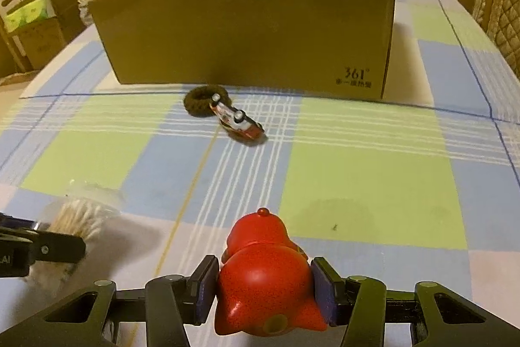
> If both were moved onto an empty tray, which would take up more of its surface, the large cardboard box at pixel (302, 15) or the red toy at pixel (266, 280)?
The large cardboard box.
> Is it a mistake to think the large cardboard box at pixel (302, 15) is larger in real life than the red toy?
No.
